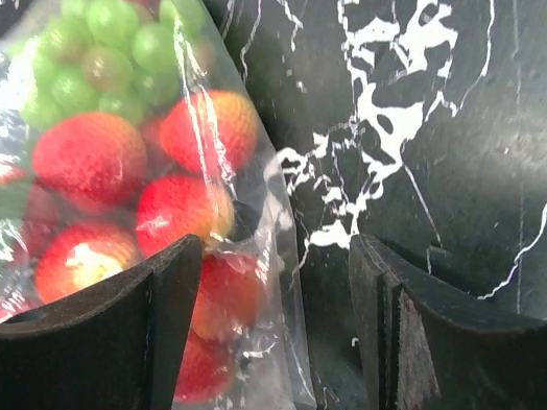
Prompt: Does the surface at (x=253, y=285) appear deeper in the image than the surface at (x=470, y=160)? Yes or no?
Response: Yes

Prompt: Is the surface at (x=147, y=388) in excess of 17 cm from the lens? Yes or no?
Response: No

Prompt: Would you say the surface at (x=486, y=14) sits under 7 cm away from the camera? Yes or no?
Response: No

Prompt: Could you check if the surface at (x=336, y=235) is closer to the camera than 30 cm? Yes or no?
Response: Yes

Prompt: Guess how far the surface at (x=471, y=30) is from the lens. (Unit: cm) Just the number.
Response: 13.9

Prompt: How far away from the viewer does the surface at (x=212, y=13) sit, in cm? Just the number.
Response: 20.4

